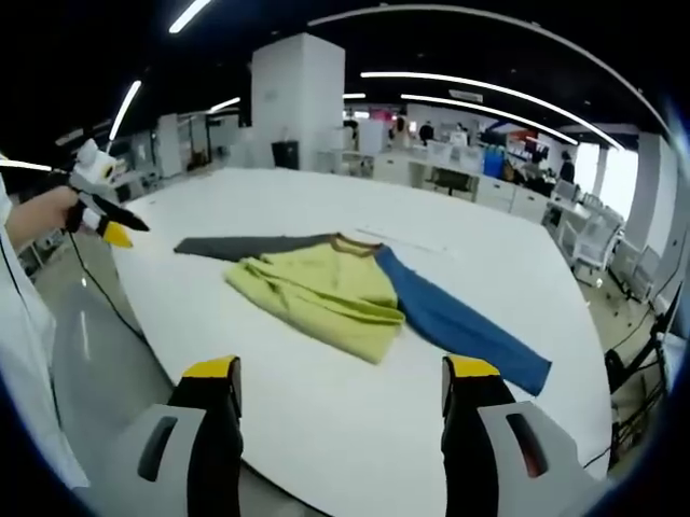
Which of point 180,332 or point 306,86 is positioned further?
point 306,86

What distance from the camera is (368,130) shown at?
2.30 metres

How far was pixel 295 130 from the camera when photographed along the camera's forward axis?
2.66 metres

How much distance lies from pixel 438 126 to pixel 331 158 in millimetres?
4156

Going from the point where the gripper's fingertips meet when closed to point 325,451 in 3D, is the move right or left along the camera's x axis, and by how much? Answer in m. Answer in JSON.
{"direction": "left", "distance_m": 0.029}

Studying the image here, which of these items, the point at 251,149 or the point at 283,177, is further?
the point at 251,149

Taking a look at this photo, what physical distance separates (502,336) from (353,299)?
27.5cm

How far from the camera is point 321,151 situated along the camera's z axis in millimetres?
2798

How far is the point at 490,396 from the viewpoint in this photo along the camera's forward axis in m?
0.06

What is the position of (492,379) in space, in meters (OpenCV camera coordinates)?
(0.064, 0.051, 0.071)

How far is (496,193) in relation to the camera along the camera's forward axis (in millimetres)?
1849

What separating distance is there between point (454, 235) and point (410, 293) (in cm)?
34.8

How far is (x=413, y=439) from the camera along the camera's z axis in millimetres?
190

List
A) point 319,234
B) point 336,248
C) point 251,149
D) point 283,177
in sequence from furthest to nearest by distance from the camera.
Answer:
point 251,149 > point 283,177 > point 319,234 > point 336,248

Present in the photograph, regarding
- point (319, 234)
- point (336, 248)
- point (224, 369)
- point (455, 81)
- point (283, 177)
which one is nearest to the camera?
point (224, 369)

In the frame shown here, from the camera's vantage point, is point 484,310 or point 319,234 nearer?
point 484,310

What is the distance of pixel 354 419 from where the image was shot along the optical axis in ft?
0.72

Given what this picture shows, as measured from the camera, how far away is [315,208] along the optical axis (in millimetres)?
797

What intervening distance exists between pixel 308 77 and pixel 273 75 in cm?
59.5

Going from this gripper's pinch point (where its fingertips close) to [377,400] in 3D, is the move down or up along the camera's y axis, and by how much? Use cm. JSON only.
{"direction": "down", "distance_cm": 11.9}

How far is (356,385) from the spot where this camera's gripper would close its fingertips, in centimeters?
17.1

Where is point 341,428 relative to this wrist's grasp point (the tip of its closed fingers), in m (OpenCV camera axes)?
(-0.011, 0.138, 0.082)

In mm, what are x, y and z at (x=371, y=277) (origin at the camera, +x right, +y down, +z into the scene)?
(58, 35, 436)

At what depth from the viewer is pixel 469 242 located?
1.967 ft

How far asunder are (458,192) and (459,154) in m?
1.00

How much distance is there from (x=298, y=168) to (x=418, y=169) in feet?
5.14

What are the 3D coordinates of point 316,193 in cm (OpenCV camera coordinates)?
(-10.7, -28.8, 96.5)
